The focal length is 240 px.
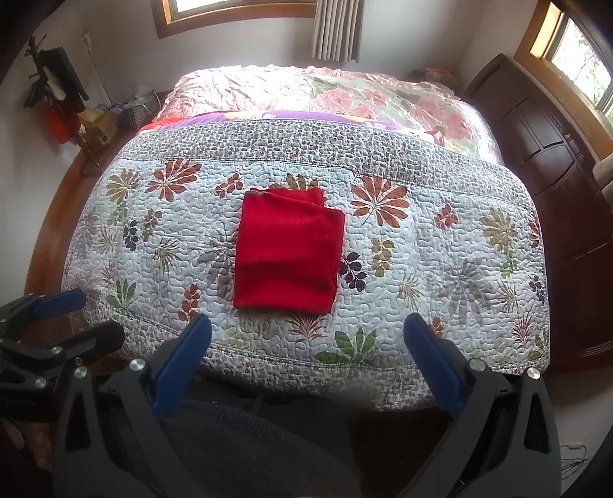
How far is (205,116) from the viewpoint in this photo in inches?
30.24

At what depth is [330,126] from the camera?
0.668 meters

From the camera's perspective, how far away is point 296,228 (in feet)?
1.889

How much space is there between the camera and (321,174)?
25.59 inches

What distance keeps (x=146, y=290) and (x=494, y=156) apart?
1532mm

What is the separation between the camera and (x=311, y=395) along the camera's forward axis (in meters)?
0.540

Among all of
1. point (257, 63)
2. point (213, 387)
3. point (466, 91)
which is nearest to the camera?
point (213, 387)

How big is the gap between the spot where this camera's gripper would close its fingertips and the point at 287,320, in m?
0.444

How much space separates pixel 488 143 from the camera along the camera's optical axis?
2.787 feet

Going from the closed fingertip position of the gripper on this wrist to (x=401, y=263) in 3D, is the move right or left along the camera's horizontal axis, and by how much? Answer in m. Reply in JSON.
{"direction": "right", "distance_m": 0.239}

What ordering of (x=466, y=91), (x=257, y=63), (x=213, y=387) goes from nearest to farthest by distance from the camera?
(x=213, y=387) → (x=466, y=91) → (x=257, y=63)

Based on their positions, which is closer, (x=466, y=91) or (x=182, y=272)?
(x=182, y=272)

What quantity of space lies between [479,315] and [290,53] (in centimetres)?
209.0

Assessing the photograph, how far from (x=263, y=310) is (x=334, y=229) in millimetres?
266

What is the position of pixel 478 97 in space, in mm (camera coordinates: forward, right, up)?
(1009, 1141, 1053)

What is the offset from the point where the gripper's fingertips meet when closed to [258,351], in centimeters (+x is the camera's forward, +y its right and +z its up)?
(41.2, -12.7, -20.6)

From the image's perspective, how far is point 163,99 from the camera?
1.644m

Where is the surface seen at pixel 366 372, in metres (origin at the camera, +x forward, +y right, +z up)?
(0.534, 0.147, -0.304)

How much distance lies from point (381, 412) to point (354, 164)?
0.729 m

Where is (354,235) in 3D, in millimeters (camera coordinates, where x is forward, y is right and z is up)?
(606, 119, 46)

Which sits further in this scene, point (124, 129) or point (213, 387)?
point (124, 129)

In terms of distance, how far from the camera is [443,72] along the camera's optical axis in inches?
48.25

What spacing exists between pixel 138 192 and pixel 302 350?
72.1cm

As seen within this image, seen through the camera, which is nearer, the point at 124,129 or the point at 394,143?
the point at 394,143

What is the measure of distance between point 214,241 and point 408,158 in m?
0.608

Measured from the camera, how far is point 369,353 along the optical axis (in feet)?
1.744

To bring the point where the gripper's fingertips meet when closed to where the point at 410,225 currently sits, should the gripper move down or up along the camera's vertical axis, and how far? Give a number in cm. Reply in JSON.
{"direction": "up", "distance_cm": 11.3}
